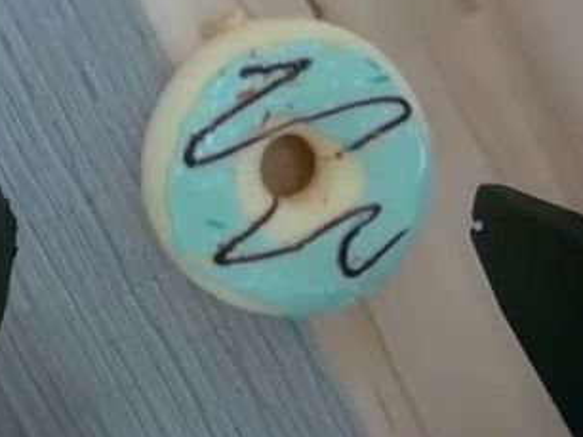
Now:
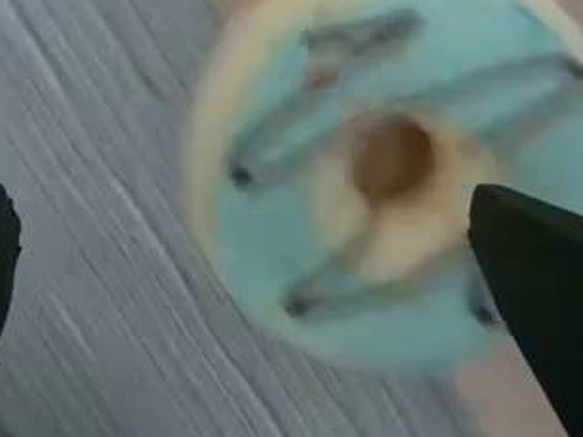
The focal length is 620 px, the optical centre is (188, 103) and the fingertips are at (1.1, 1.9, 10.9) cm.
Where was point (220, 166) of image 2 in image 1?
[178, 154]
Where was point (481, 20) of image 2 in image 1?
[346, 67]
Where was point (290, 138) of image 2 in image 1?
[226, 139]
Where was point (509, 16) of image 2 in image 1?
[363, 65]
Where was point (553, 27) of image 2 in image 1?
[390, 75]
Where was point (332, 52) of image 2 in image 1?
[256, 84]
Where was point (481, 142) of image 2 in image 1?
[347, 149]
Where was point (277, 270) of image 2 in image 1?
[210, 234]
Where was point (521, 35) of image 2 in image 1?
[371, 79]
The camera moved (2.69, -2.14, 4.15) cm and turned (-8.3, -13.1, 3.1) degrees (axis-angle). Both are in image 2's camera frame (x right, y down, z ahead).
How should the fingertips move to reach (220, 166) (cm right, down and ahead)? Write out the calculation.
Match in image 1: (178, 154)
Lens distortion: small
Without the rotation = (178, 154) rotated by (8.3, 13.1, -3.1) degrees = (322, 60)
Shift in y = 60 - 166 = -106 px
Pixels from centre = 60 - 103 = -43 px
Depth = (focal length * move down - pixels from centre * move ahead) / shift = (620 * (-2.14) - (-43) * 4.15) / (-106) = (-1326.8 - (-178.45)) / (-106) = -1148.35 / (-106) = 10.8 cm
Right of the camera = (x - centre x) * depth / focal length = (220 - 188) * 10.8 / 620 = 0.6 cm
Down from the camera = (y - centre y) * depth / focal length = (166 - 103) * 10.8 / 620 = 1.1 cm
From the fingertips = (right, down, depth) - fingertips = (0.6, 1.1, 10.8) - (1.1, 1.9, 10.9) = (-0.5, -0.8, -0.1) cm
Is that point where the fingertips would close? yes
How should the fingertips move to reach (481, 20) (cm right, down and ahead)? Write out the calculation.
Match in image 1: (346, 67)
Lens distortion: small
Without the rotation = (346, 67) rotated by (8.3, 13.1, -3.1) degrees = (510, -46)
Shift in y = -46 - 20 = -66 px
Pixels from centre = -46 - 103 = -149 px
Depth = (focal length * move down - pixels from centre * move ahead) / shift = (620 * (-2.14) - (-149) * 4.15) / (-66) = (-1326.8 - (-618.35)) / (-66) = -708.45 / (-66) = 10.7 cm
Right of the camera = (x - centre x) * depth / focal length = (481 - 188) * 10.7 / 620 = 5.1 cm
Down from the camera = (y - centre y) * depth / focal length = (20 - 103) * 10.7 / 620 = -1.4 cm
From the fingertips = (right, down, depth) - fingertips = (5.1, -1.4, 10.7) - (1.1, 1.9, 10.9) = (4.0, -3.3, -0.2) cm
Is that point where the fingertips would close? no
